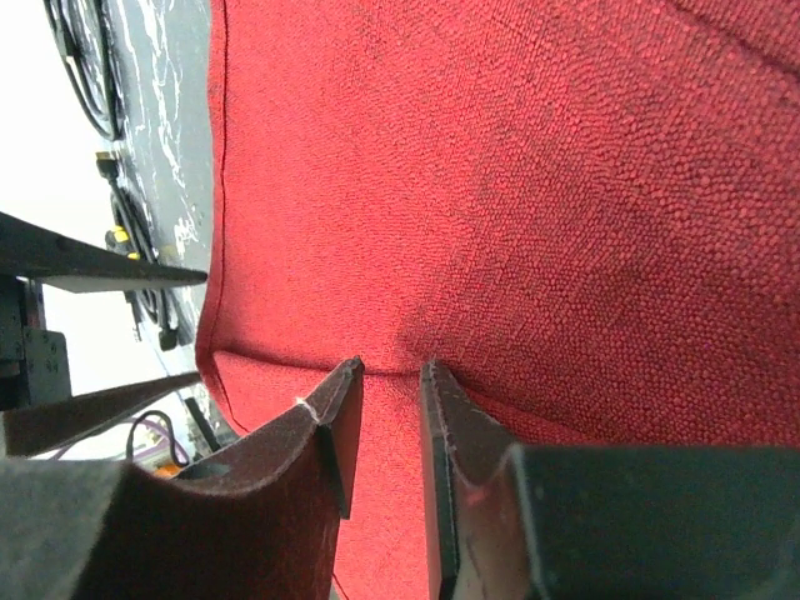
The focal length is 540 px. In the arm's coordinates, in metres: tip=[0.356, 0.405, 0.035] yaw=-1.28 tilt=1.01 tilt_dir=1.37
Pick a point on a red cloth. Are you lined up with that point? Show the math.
Red cloth: pixel (596, 199)
Going straight down, the gripper lands at: (415, 358)
Offset right in the picture ≈ 0.050 m
Offset up in the picture ≈ 0.057 m
Picture right, in the arm's axes = (cos(yaw), sin(yaw)) = (cos(-1.28), sin(-1.28)) = (0.287, -0.958)
Picture up, in the arm's axes = (-sin(yaw), cos(yaw)) = (0.958, 0.287)
Move = offset right * picture right + offset up * picture up = 0.050 * (0.287, -0.958) + 0.057 * (0.958, 0.287) = (0.069, -0.032) m
Goal = tip + move = (0.356, 0.405) + (0.069, -0.032) = (0.425, 0.373) m
Distance to move = sqrt(0.069^2 + (-0.032)^2) = 0.076 m
Lined up (within 0.02 m)? 0.076 >= 0.02, so no
